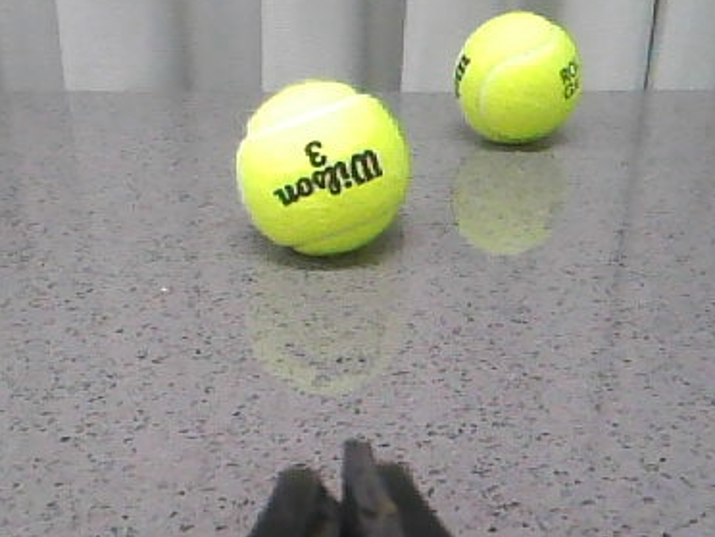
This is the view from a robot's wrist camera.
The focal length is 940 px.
the yellow-green tennis ball at 321,164 - width:
0.07m
the yellow-green tennis ball at 321,164 depth from viewpoint:
0.36m
